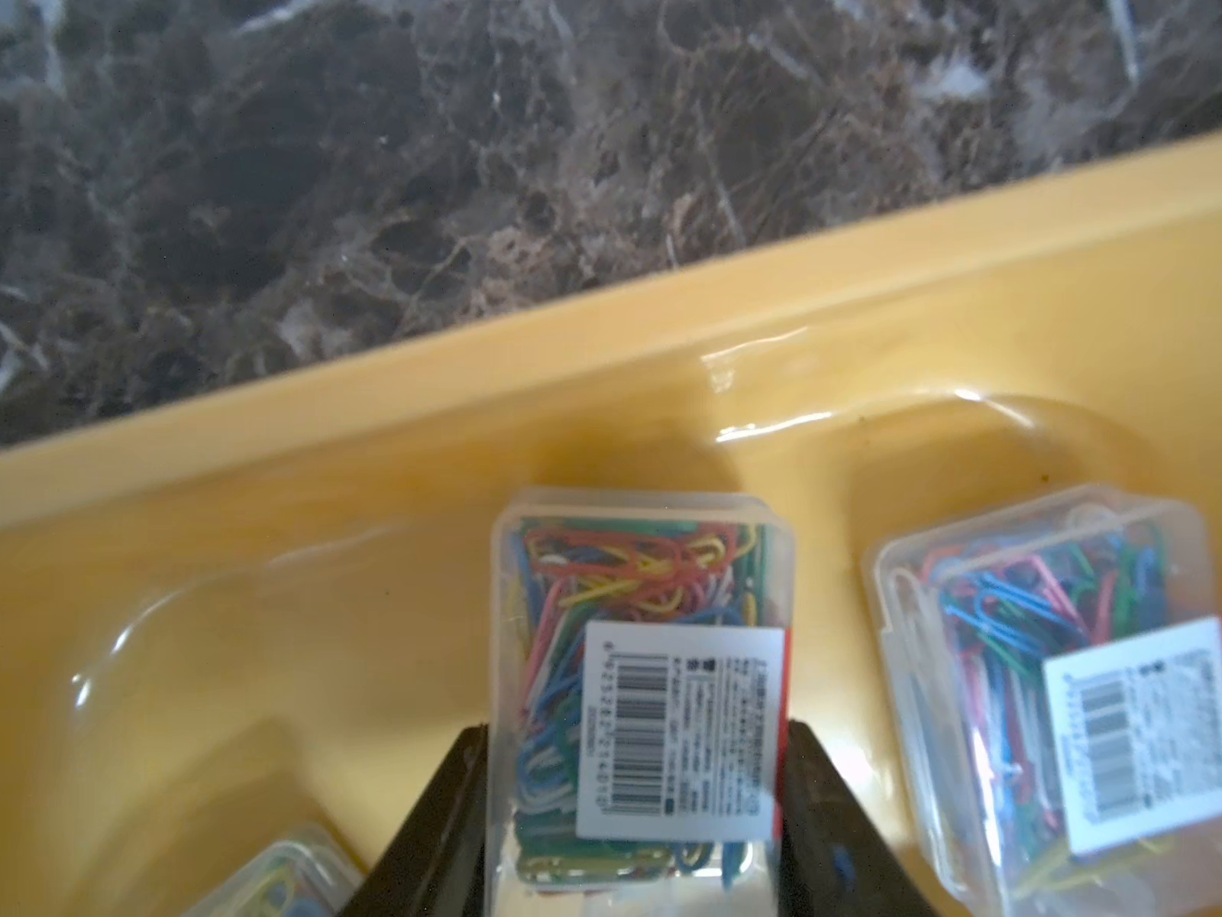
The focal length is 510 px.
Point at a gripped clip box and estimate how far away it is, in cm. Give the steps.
Pixel: (640, 636)
Endpoints: (492, 702), (784, 705)
Size in the image = sqrt((784 - 492)^2 + (705 - 702)^2) = 292 px
Real size: about 4.6 cm
Depth = focal length * real size / size in the image = 510 * 4.6 / 292 = 8.0 cm
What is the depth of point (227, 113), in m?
0.103
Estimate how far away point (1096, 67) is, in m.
0.107
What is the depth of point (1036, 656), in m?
0.088
